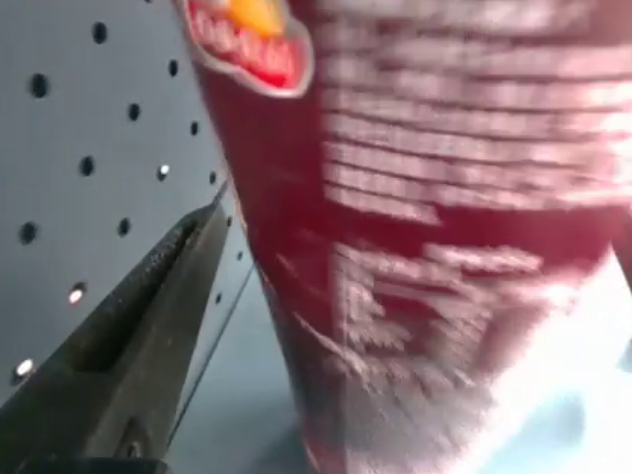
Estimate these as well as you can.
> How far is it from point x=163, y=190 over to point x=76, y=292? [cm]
4.7 cm
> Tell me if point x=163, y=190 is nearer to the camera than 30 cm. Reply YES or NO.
YES
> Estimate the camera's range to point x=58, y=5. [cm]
12.4 cm
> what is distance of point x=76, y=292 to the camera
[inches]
5.8 in
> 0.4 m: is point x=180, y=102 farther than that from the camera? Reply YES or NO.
NO
